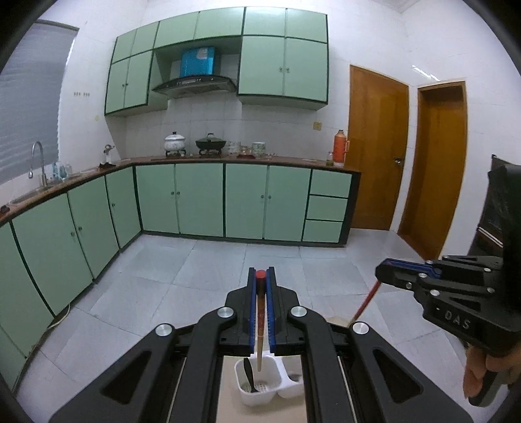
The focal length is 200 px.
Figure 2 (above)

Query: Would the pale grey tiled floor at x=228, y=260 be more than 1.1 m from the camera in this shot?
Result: yes
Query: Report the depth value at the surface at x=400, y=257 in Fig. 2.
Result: 1.76 m
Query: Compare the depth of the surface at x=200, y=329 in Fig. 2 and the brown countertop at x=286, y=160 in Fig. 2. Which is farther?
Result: the brown countertop at x=286, y=160 in Fig. 2
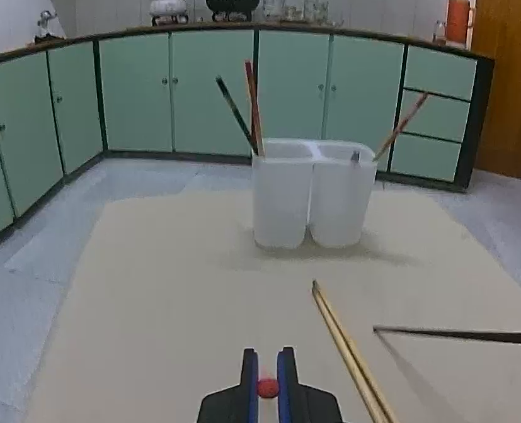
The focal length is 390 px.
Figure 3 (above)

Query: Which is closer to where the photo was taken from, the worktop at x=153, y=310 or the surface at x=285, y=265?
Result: the worktop at x=153, y=310
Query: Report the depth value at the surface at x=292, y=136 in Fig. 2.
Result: 2.00 m
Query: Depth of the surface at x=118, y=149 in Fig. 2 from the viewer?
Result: 1.90 m
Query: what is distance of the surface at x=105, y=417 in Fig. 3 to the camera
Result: 0.26 m
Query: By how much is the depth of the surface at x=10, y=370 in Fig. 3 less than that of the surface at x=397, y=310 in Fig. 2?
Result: 0.24 m
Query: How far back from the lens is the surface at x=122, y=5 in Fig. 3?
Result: 2.33 m
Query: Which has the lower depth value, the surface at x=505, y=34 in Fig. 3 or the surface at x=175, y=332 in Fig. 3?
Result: the surface at x=175, y=332 in Fig. 3
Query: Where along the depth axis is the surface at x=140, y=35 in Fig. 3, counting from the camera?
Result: 1.91 m
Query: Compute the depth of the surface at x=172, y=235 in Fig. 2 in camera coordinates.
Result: 1.93 m
